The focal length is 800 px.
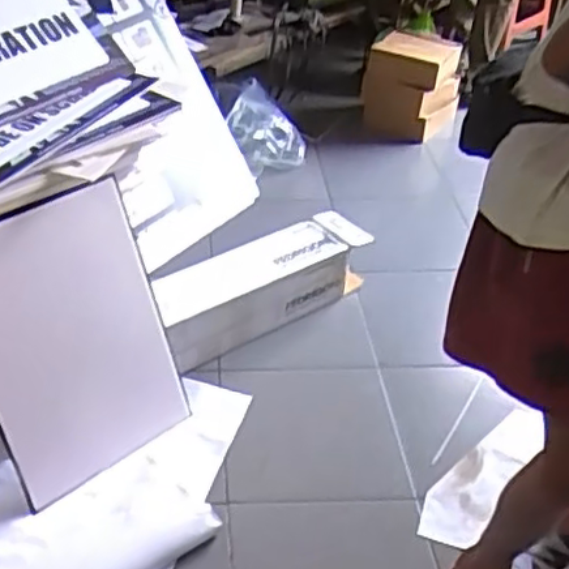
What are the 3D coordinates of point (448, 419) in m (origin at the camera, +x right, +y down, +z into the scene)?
(0.369, 0.311, 1.873)

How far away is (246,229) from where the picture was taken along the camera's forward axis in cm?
242.0

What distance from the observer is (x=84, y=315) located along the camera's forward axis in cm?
159.4

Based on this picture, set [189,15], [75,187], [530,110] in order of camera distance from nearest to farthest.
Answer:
1. [530,110]
2. [75,187]
3. [189,15]

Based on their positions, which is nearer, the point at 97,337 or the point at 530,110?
the point at 530,110

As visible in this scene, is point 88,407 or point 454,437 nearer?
point 88,407

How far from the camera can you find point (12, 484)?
1.638 m

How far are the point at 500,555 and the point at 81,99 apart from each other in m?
1.217

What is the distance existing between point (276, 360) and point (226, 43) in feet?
4.145

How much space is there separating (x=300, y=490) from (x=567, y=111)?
1.036 m

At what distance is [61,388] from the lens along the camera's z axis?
1576 millimetres

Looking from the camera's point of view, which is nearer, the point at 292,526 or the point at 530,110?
the point at 530,110

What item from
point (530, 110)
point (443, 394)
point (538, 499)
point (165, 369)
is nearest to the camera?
point (530, 110)

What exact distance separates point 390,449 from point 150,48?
133.3cm

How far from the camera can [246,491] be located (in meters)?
1.683

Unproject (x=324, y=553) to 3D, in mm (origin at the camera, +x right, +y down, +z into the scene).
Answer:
(75, 540, 1600)

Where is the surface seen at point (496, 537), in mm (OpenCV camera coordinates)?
(355, 431, 1396)

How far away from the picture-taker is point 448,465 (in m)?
1.778

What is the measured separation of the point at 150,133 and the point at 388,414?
861 millimetres

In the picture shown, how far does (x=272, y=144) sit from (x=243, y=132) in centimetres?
10.9

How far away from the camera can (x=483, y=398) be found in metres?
1.915

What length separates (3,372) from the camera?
58.93 inches

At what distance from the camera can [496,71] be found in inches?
40.11
